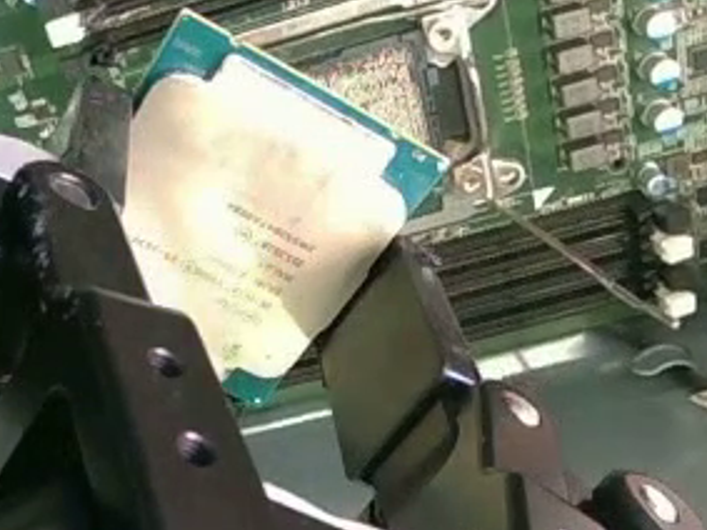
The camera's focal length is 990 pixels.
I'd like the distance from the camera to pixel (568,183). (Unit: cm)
About 31.7 centimetres.
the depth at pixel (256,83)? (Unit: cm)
About 13.6 centimetres.
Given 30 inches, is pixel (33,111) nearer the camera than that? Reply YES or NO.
YES.
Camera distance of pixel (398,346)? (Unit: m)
About 0.140 metres.
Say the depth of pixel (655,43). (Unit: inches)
About 11.8 inches.
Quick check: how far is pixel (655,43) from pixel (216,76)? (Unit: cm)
About 19.7 centimetres.
